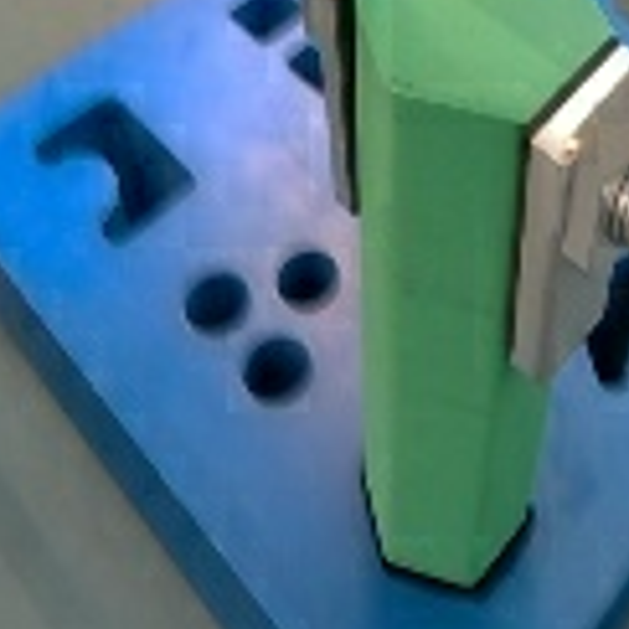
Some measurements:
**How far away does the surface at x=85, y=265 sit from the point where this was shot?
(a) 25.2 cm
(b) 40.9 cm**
a

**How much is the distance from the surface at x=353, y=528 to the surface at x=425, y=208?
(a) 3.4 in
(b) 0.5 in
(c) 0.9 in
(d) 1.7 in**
a

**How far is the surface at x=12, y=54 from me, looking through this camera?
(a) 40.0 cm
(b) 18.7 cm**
a

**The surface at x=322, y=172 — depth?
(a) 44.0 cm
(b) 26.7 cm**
b

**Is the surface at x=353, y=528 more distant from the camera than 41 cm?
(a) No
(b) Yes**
a

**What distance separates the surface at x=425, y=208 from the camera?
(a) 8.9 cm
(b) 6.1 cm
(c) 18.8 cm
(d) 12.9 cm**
d

